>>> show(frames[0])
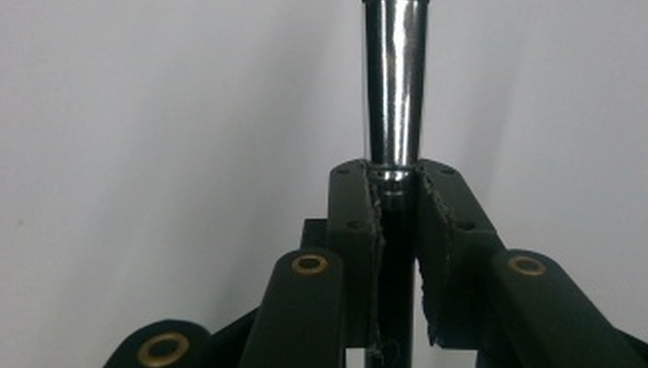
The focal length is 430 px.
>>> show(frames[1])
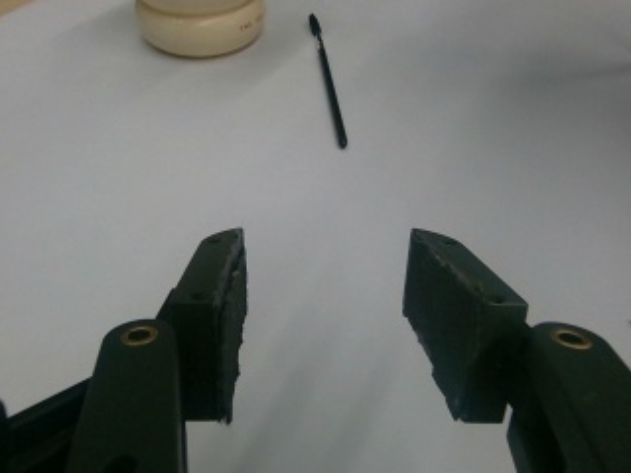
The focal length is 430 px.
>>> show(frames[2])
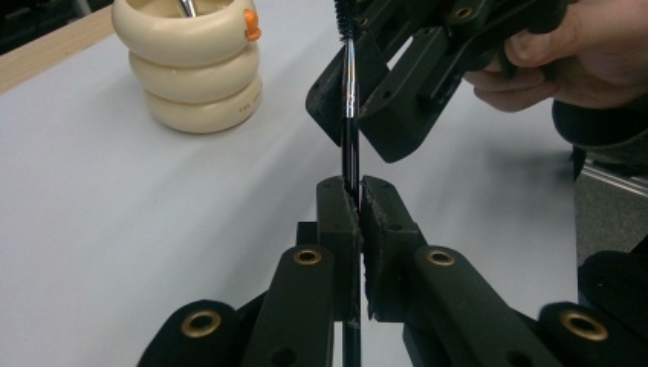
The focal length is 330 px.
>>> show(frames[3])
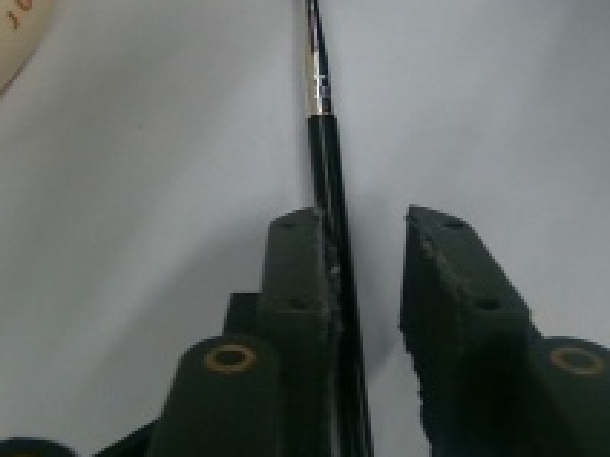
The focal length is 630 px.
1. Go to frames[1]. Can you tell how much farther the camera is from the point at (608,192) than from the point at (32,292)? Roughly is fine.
3 in
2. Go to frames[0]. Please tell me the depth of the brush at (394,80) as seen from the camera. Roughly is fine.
4 in
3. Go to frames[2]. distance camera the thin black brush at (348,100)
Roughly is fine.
4 in
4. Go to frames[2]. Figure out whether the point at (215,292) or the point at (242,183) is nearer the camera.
the point at (215,292)
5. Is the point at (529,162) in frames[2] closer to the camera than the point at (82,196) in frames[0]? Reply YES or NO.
NO
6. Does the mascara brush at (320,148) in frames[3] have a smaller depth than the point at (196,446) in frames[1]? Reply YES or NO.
YES
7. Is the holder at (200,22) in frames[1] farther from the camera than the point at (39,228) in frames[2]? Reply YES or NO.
YES
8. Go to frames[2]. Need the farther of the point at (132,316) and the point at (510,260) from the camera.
the point at (510,260)
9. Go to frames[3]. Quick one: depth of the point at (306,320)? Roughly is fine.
3 in
